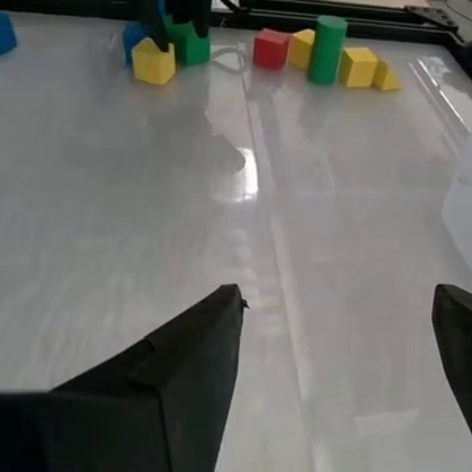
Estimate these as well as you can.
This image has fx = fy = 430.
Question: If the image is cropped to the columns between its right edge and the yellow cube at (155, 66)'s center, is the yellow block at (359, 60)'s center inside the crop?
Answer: Yes

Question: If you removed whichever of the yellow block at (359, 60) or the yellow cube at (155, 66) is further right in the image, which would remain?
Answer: The yellow cube

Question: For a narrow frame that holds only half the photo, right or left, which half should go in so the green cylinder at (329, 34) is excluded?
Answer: Left

